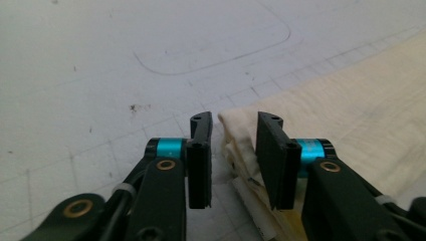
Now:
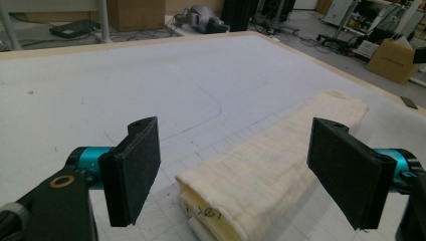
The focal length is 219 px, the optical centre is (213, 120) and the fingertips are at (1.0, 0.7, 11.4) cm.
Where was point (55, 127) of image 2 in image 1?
[78, 43]
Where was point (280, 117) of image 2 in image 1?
[380, 50]
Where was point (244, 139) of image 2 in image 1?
[323, 74]
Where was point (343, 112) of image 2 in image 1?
out of view
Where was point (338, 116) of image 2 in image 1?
out of view
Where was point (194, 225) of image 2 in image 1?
[240, 188]
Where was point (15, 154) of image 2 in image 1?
[31, 70]
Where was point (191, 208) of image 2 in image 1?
[240, 168]
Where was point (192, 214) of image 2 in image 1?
[239, 174]
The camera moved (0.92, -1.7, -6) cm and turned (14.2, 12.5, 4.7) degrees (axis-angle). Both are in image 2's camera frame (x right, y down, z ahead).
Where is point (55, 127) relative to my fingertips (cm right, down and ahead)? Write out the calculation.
Same point in image 1: (78, 43)
Lens distortion: small
Without the rotation = (78, 43) rotated by (-14.2, -12.5, -4.7) degrees = (6, 107)
Shift in x = 6 - 55 = -49 px
Pixels from centre = 6 - 213 = -207 px
Depth = (focal length × move right - pixels from centre × move ahead) / shift = (219 × 0.92 - (-207) × (-6)) / (-49) = (201.48 - 1242) / (-49) = -1040.52 / (-49) = 21.2 cm
Right of the camera = (x - centre x) × depth / focal length = (55 - 213) × 21.2 / 219 = -15.3 cm
Down from the camera = (y - centre y) × depth / focal length = (127 - 120) × 21.2 / 219 = 0.7 cm
From the fingertips = (right, down, depth) - fingertips = (-15.3, 0.7, 21.2) - (1.0, 0.7, 11.4) = (-16.3, 0.0, 9.8) cm
Between the fingers? no
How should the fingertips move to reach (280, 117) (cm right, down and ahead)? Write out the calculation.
Same point in image 1: (380, 50)
Lens distortion: small
Without the rotation = (380, 50) rotated by (-14.2, -12.5, -4.7) degrees = (306, 102)
Shift in x = 306 - 280 = 26 px
Pixels from centre = 306 - 213 = 93 px
Depth = (focal length × move right - pixels from centre × move ahead) / shift = (219 × 0.92 - 93 × (-6)) / 26 = (201.48 - (-558)) / 26 = 759.48 / 26 = 29.2 cm
Right of the camera = (x - centre x) × depth / focal length = (280 - 213) × 29.2 / 219 = 8.9 cm
Down from the camera = (y - centre y) × depth / focal length = (117 - 120) × 29.2 / 219 = -0.4 cm
From the fingertips = (right, down, depth) - fingertips = (8.9, -0.4, 29.2) - (1.0, 0.7, 11.4) = (7.9, -1.1, 17.8) cm
Between the fingers? no
